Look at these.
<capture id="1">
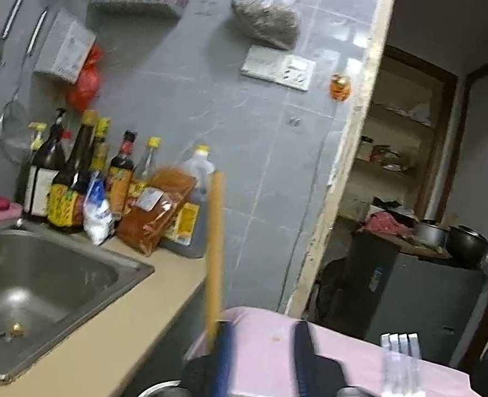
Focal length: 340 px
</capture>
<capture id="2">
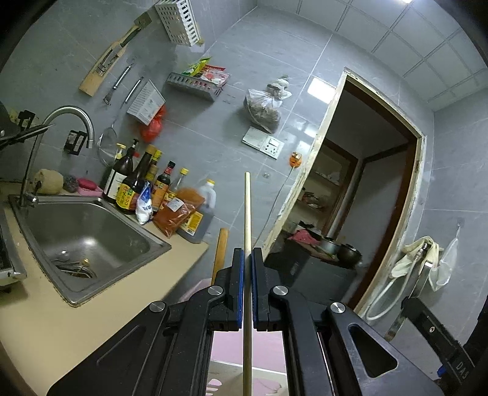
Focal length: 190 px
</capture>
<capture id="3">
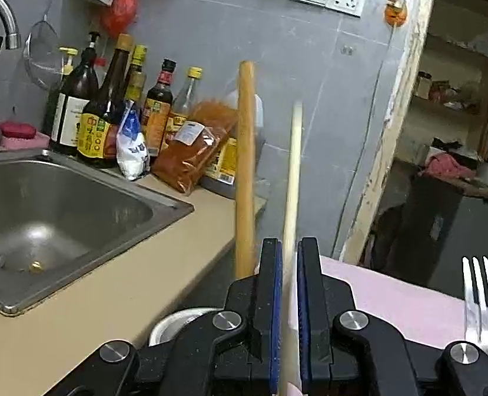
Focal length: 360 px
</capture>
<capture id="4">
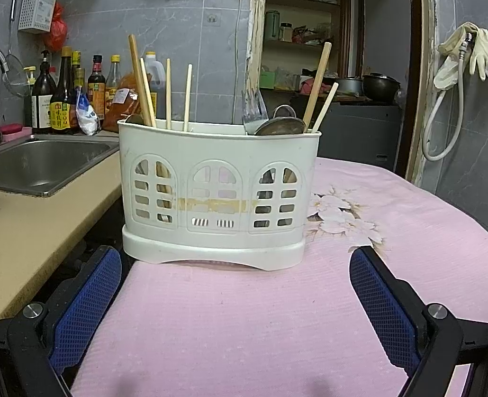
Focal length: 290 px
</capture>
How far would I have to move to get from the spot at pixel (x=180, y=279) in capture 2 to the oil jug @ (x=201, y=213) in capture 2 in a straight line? 31.8 cm
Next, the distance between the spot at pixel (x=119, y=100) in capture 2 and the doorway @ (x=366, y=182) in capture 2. 213.3 cm
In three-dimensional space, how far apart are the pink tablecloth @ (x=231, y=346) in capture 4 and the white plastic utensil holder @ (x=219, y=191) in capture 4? 12.3 cm
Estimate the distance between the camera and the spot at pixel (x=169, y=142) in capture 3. 74.7 cm
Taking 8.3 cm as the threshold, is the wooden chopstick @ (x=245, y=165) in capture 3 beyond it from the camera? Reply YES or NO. YES
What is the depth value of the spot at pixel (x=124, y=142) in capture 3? 67.2 cm
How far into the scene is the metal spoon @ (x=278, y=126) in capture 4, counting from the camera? 22.9 cm
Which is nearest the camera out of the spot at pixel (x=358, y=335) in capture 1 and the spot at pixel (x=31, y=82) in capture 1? the spot at pixel (x=31, y=82) in capture 1
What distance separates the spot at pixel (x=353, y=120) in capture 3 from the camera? 76.0 cm
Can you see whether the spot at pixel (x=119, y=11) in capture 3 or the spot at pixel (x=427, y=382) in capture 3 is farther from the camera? the spot at pixel (x=119, y=11) in capture 3
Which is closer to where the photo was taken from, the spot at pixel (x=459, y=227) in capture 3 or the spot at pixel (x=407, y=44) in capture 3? the spot at pixel (x=407, y=44) in capture 3
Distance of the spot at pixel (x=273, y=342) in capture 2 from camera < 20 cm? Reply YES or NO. NO
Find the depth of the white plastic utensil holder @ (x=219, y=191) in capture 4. 24.1 cm
